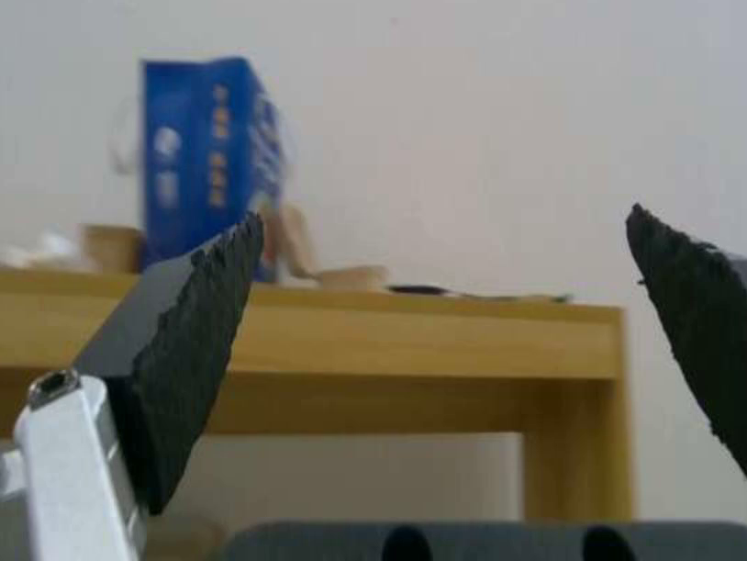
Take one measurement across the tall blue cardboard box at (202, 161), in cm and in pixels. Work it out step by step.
Actual size ≈ 23.8 cm
Endpoints: (141, 162), (282, 160)
Size in pixels = √((282 - 141)² + (162 - 160)²) = 141 px
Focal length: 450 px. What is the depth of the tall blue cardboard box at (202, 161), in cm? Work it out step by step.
Depth = focal length × actual size / size in pixels = 450 × 23.8 / 141 = 76.0 cm
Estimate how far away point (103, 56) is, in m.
1.035
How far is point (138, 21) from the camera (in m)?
1.063
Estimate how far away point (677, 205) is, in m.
1.301
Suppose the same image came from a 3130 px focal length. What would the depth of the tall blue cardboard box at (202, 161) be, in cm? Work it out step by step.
Depth = focal length × actual size / size in pixels = 3130 × 23.8 / 141 = 528.3 cm
